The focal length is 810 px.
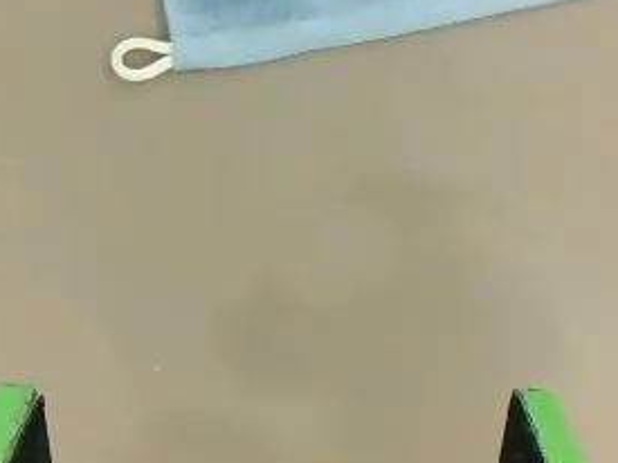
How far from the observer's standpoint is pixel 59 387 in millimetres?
417

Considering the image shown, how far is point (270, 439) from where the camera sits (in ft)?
1.509

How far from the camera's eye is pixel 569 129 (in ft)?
1.600

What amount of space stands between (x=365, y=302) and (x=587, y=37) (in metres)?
0.216

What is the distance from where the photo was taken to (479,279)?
0.484 metres

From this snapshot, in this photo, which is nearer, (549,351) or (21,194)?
(21,194)

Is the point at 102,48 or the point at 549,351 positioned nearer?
the point at 102,48

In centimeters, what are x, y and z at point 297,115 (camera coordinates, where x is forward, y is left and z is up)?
(43.2, 0.6, 6.2)

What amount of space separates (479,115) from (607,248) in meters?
0.134

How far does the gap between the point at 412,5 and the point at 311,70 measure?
0.230 feet

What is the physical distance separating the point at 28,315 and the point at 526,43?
0.324m

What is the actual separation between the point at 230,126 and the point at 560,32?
0.703 feet

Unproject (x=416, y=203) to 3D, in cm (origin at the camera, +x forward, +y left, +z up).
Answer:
(46.2, -6.2, 1.6)

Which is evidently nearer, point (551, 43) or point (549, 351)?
point (551, 43)

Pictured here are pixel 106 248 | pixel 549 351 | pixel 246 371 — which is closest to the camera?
pixel 106 248

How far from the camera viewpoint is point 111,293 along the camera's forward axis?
41.7cm

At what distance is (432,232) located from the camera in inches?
18.45

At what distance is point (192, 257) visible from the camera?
42.7cm

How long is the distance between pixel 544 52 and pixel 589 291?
0.518 ft

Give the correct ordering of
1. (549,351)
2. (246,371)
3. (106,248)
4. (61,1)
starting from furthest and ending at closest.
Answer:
(549,351) > (246,371) > (106,248) > (61,1)

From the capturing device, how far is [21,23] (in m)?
0.379

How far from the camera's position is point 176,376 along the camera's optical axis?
1.430 ft

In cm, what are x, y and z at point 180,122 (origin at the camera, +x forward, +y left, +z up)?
(41.3, 6.6, 5.6)
